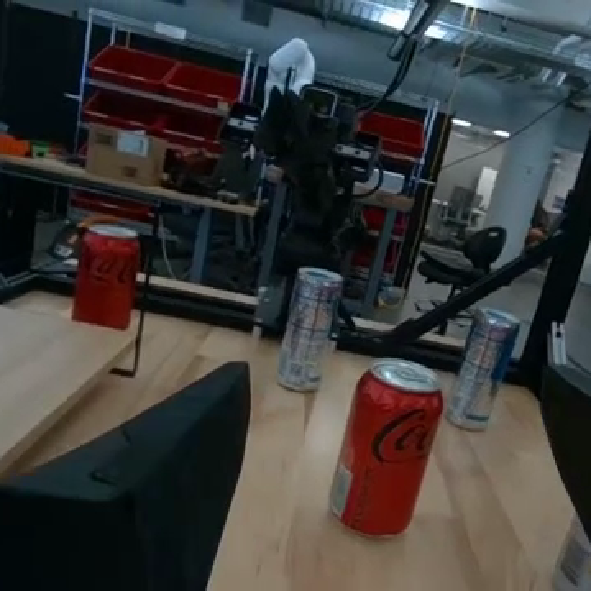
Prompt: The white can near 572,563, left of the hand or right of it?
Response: Right.

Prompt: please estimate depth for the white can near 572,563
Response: 37.1 cm.

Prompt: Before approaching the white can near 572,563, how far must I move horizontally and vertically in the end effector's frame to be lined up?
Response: Right: 13.7 cm, down: 24.5 cm.

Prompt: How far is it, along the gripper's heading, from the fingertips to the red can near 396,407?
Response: 22.0 cm.

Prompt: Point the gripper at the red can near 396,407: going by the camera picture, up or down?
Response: Down.

